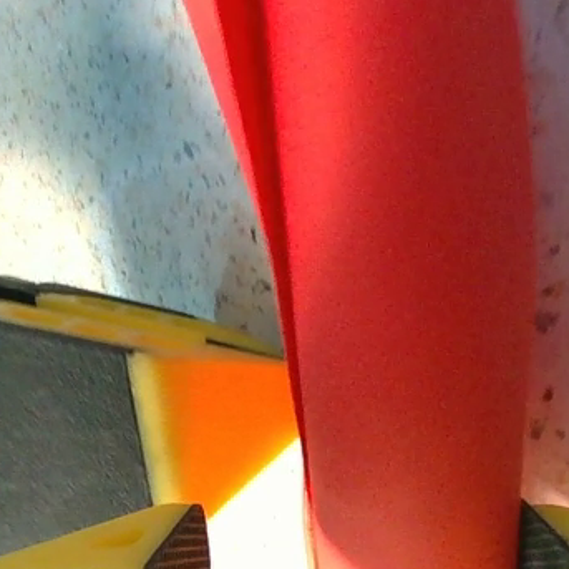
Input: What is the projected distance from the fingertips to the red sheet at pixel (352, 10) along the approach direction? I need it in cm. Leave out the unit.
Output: 0.9
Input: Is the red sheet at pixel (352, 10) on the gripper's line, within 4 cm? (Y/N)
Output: N
